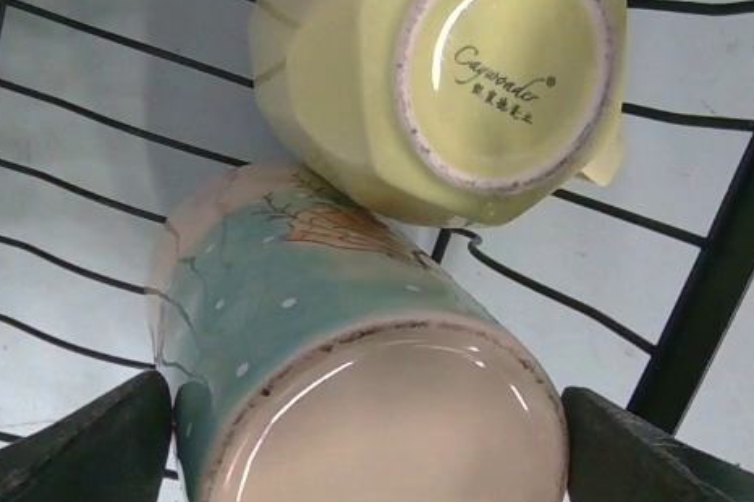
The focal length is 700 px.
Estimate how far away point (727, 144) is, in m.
0.292
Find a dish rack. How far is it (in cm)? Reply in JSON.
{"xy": [65, 172], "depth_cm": 25.7}
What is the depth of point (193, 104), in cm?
25.6
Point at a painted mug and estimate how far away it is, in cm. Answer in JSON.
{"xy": [371, 416], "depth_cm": 12.4}
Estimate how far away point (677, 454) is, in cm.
10.2
